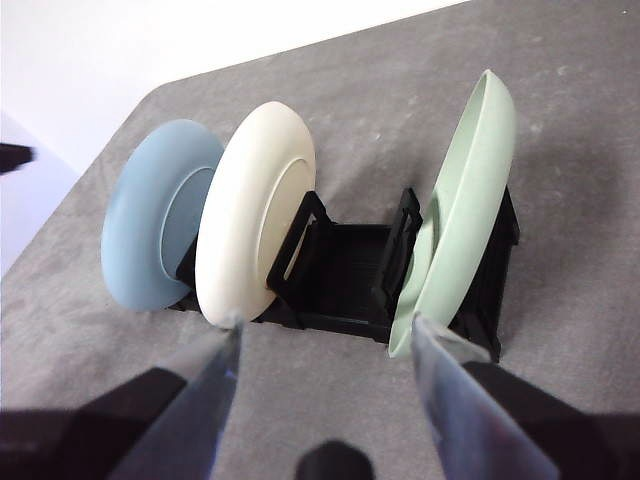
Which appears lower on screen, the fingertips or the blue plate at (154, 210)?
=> In the photo, the fingertips appear lower than the blue plate at (154, 210).
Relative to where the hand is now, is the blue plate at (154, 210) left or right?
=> My answer: left.
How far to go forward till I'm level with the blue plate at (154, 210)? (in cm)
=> Close to 25.3 cm.
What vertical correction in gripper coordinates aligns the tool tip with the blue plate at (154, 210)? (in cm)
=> The gripper should go 4.5 cm down.
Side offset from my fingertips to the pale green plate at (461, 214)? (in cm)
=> 6.5 cm right, roughly.
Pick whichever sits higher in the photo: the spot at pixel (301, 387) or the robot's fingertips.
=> In the photo, the robot's fingertips appear higher than the spot at pixel (301, 387).
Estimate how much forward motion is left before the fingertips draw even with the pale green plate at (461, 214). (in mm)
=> 93 mm.
